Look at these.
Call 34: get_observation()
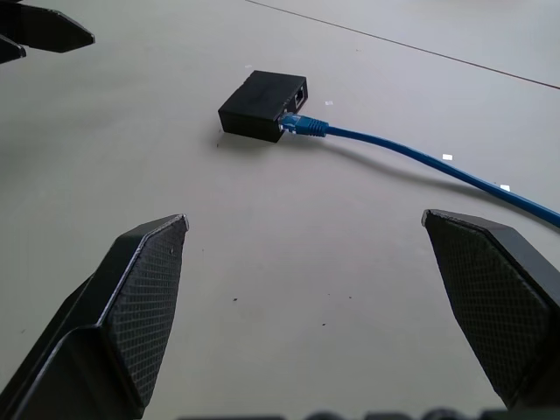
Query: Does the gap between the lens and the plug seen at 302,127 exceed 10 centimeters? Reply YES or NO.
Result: YES
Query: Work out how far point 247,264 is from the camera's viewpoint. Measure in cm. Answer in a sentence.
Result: The distance from the camera to point 247,264 is 18 centimeters.
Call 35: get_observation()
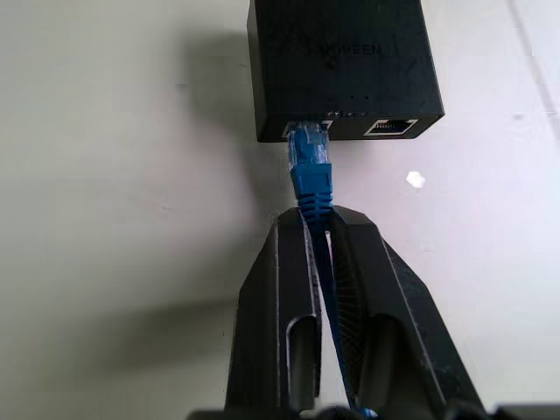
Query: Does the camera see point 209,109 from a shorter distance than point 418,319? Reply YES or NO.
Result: NO
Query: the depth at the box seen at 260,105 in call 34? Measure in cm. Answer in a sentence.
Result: The depth of the box seen at 260,105 in call 34 is 24 centimeters.
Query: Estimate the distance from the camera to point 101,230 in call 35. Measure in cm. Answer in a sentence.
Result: The image puts point 101,230 in call 35 at a depth of 10 centimeters.
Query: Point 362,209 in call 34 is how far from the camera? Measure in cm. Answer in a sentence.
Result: Looking through the camera, point 362,209 in call 34 is about 19 centimeters away.
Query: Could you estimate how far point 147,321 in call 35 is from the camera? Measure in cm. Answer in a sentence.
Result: Relative to the camera, point 147,321 in call 35 sits at a depth of 9 centimeters.
